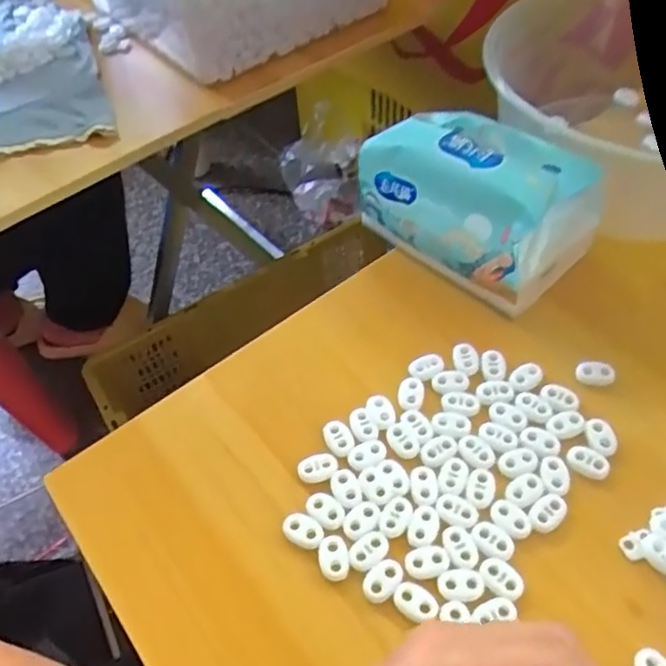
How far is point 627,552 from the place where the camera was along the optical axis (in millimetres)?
319

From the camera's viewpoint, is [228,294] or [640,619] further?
[228,294]

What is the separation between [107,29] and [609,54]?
0.53 m

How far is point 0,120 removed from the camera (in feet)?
1.94

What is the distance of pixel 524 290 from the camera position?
39.5 cm

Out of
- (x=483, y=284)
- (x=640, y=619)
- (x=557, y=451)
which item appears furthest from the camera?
(x=483, y=284)

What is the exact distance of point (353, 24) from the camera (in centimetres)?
65.0

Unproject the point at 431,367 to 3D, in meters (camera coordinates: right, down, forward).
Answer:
(0.061, 0.021, 0.387)

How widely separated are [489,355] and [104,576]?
0.25m

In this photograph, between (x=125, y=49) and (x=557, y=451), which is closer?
(x=557, y=451)

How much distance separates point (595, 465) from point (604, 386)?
5.6 cm

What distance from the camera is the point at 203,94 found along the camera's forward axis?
0.59m

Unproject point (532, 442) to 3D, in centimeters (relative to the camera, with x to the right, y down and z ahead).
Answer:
(11.3, 6.2, 35.3)

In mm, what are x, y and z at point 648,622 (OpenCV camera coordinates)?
(153, 140, 303)

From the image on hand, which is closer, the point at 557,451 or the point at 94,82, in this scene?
the point at 557,451

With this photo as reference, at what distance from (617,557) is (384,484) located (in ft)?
0.41

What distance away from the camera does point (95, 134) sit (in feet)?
1.84

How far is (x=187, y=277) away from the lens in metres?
1.19

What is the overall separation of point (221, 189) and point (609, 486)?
1163mm

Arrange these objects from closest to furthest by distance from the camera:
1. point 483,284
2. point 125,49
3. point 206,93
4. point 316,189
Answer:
1. point 483,284
2. point 206,93
3. point 125,49
4. point 316,189

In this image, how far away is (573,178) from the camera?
377 mm

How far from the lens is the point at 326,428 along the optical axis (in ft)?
1.20

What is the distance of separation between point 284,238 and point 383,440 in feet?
2.99
